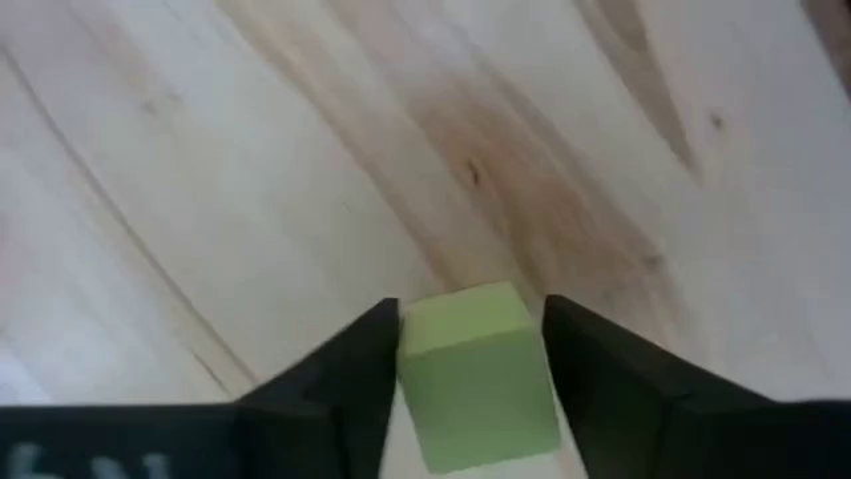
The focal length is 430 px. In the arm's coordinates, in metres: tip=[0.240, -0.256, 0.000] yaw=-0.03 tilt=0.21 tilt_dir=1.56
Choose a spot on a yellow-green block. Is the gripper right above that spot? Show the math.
Yellow-green block: pixel (475, 375)
Where the gripper would land: (473, 315)
Error right in the picture ~ -0.002 m
Error up in the picture ~ -0.004 m
Picture right, in the arm's axes = (cos(yaw), sin(yaw)) = (cos(-0.03), sin(-0.03)) = (1.000, -0.030)
Picture up, in the arm's axes = (-sin(yaw), cos(yaw)) = (0.030, 1.000)
Move = error right * picture right + error up * picture up = -0.002 * (1.000, -0.030) + (-0.004) * (0.030, 1.000) = (-0.002, -0.004) m
Target = tip + move = (0.240, -0.256) + (-0.002, -0.004) = (0.238, -0.260) m
Distance to move = sqrt((-0.002)**2 + (-0.004)**2) = 0.004 m
Lined up (within 0.02 m)? 0.004 < 0.02, so yes
